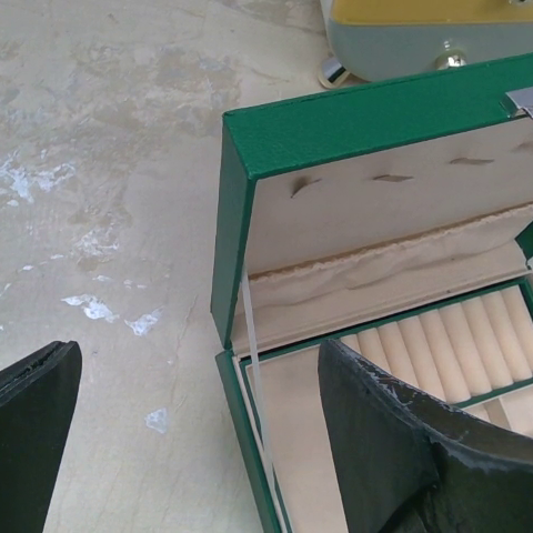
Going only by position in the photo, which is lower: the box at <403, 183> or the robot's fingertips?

the robot's fingertips

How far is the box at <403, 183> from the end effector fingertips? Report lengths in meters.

0.134 m

